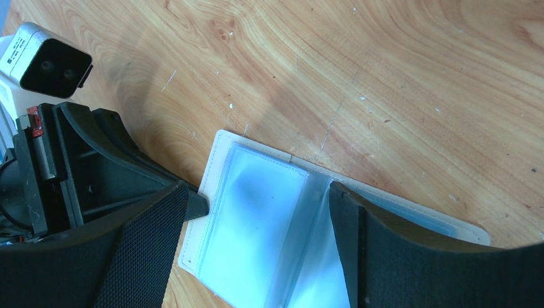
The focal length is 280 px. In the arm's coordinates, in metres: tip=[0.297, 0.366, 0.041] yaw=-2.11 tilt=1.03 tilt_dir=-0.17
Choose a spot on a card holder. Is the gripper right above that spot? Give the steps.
Card holder: pixel (256, 218)
Where the gripper would land: (268, 187)
Offset right in the picture: about -0.008 m
Offset up in the picture: about -0.019 m
Picture right, in the arm's axes = (cos(yaw), sin(yaw)) = (cos(-2.11), sin(-2.11)) = (-0.513, -0.858)
Picture up, in the arm's axes = (-sin(yaw), cos(yaw)) = (0.858, -0.513)
Move = offset right * picture right + offset up * picture up = -0.008 * (-0.513, -0.858) + (-0.019) * (0.858, -0.513) = (-0.012, 0.017) m
New position = tip + move = (0.297, 0.366) + (-0.012, 0.017) = (0.285, 0.383) m
Length of the move = sqrt((-0.012)^2 + 0.017^2) = 0.021 m
Lined up (within 0.02 m)? 0.021 >= 0.02, so no
